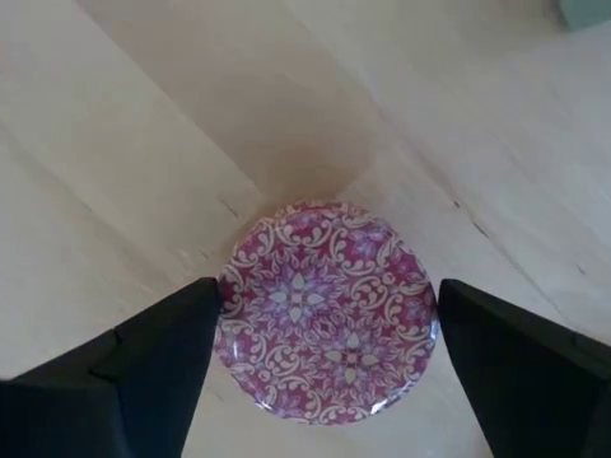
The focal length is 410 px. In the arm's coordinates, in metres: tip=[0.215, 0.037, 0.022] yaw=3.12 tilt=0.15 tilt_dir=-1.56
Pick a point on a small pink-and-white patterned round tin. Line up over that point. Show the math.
Small pink-and-white patterned round tin: pixel (326, 309)
Going straight down, the gripper lands at: (333, 295)
Error right in the image ≈ -0.002 m
Error up in the image ≈ -0.001 m
Image right, in the arm's axes = (cos(yaw), sin(yaw)) = (cos(3.12), sin(3.12)) = (-1.000, 0.022)
Image up, in the arm's axes = (-sin(yaw), cos(yaw)) = (-0.022, -1.000)
Move = error right × image right + error up × image up = -0.002 × (-1.000, 0.022) + (-0.001) × (-0.022, -1.000) = (0.002, 0.001) m
Goal = tip + move = (0.215, 0.037) + (0.002, 0.001) = (0.217, 0.038) m
Length of the move = √(0.002² + 0.001²) = 0.002 m
Lined up before the move (within 0.02 m)? 0.002 < 0.02, so yes
